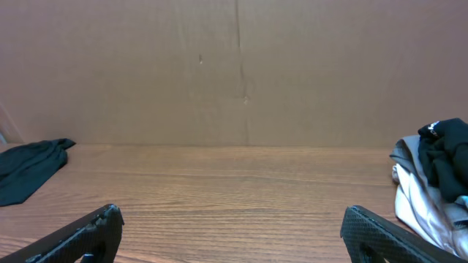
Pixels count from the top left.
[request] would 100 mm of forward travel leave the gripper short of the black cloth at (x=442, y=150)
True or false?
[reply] true
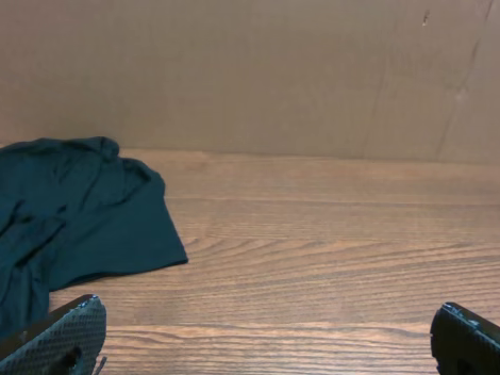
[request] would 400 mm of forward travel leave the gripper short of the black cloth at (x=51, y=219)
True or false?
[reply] false
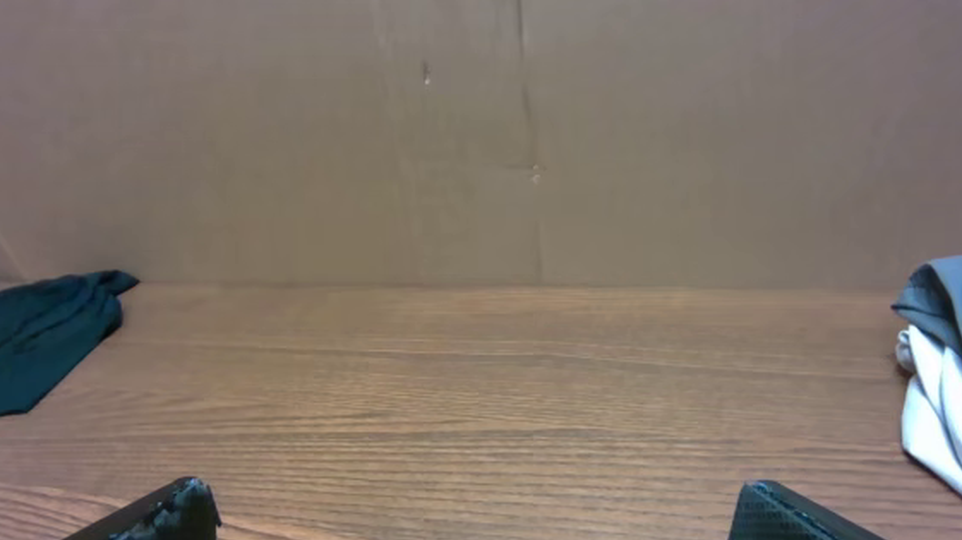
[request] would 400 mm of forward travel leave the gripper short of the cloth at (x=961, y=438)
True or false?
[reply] false
